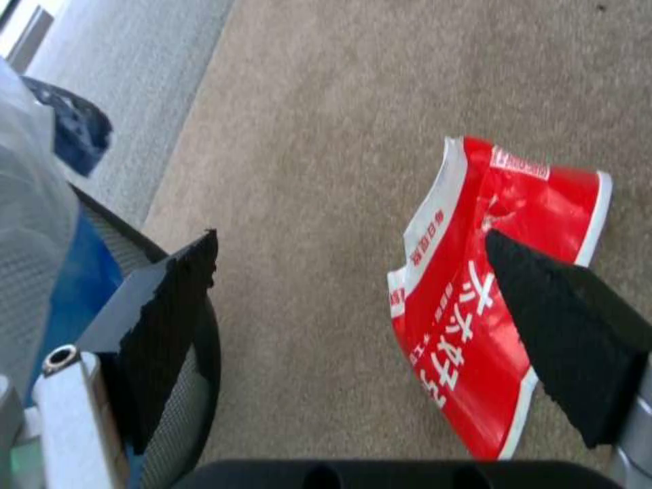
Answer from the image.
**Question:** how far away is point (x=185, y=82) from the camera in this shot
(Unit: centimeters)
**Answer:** Estimated at 60.9 cm.

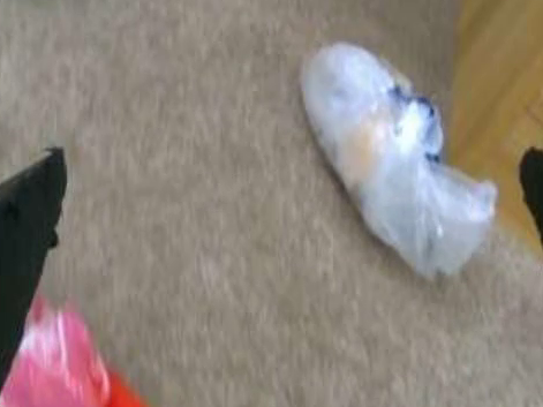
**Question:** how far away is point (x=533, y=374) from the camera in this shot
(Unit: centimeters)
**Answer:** Estimated at 36.4 cm.

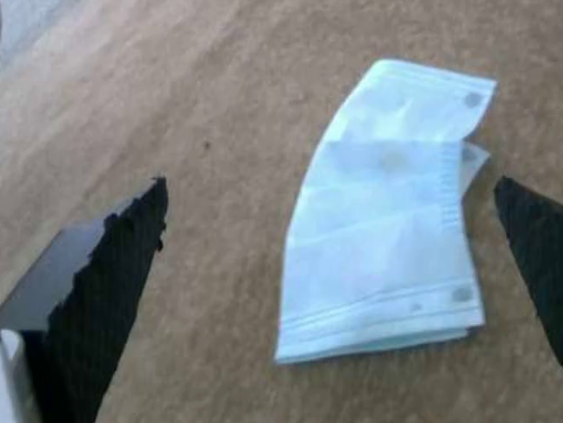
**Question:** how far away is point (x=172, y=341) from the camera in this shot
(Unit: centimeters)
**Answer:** Estimated at 22.9 cm.

